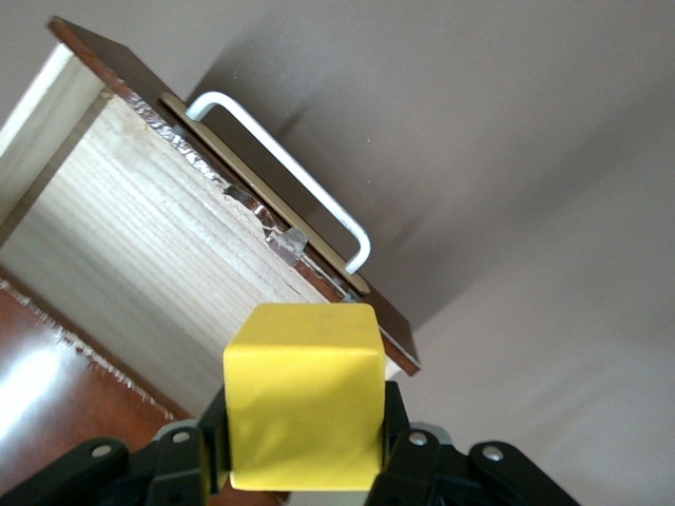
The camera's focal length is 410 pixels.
[request] Estimate the depth separation of the handle located at (290, 166) relative to the spot at pixel (74, 460). Measure in centimeters. A rough figure will do. Format: JSON
[reply] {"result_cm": 19}
[request] Which is nearer to us in this shot, the yellow block located at (304, 395) or the drawer located at (157, 263)? Format: JSON
[reply] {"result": "yellow block"}
[request] For this image, determine the depth of the spot at pixel (394, 277). Measure in centimeters. A rough figure will do. Format: JSON
[reply] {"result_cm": 47}
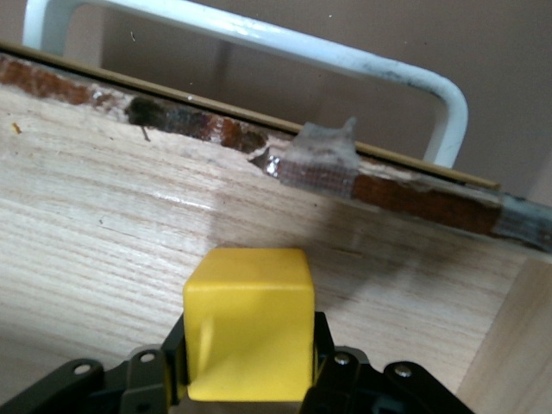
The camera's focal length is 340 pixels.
[request] Estimate the depth separation of the spot at pixel (534, 170) relative to the handle located at (260, 40). Measure in centimeters. A rough figure will do. Format: JSON
[reply] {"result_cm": 15}
[request] Which is nearer to us in this shot, the spot at pixel (19, 28) or the yellow block located at (249, 323)? Format: JSON
[reply] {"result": "yellow block located at (249, 323)"}
[request] For this image, determine the depth of the spot at pixel (1, 146). Measure in centimeters. A rough figure will do. Format: JSON
[reply] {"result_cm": 17}
